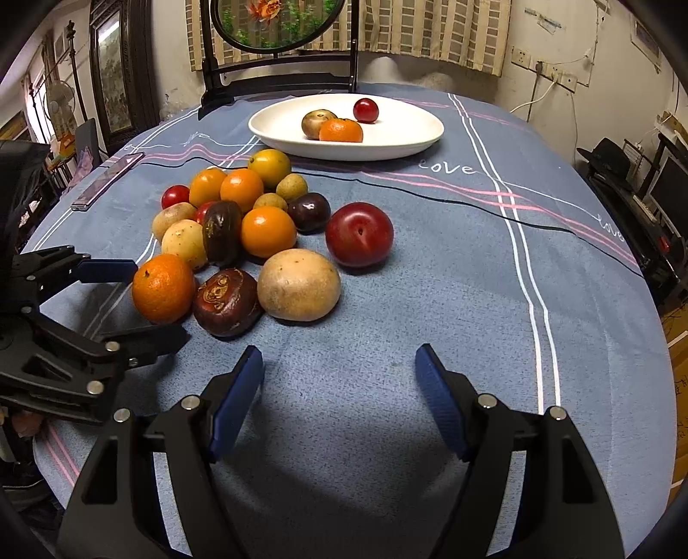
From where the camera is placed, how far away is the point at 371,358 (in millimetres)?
131

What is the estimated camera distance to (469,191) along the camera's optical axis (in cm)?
22.3

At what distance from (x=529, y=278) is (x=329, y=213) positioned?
0.521 feet

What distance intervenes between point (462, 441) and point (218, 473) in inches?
4.24

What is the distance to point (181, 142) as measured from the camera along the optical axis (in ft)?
1.156

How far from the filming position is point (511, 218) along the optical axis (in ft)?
0.655

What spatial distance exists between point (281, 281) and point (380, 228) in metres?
0.064

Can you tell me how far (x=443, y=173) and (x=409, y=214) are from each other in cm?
9.0

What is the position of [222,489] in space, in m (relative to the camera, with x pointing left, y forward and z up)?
(0.056, 0.086, -0.098)

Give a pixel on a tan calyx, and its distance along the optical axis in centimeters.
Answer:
(216, 292), 13.5 centimeters

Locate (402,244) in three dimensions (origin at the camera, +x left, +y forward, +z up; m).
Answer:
(-0.043, 0.181, 0.025)

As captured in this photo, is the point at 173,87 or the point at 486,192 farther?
the point at 173,87

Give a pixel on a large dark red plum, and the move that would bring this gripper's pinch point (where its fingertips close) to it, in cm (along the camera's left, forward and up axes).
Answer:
(359,234), offset (-0.9, 1.9, 6.3)

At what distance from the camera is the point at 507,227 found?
192mm

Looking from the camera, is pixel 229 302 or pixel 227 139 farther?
pixel 227 139

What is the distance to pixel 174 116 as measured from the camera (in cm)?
46.4

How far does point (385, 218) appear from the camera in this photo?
152 mm

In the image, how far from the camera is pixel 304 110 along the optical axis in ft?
1.186

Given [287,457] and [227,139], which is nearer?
[287,457]
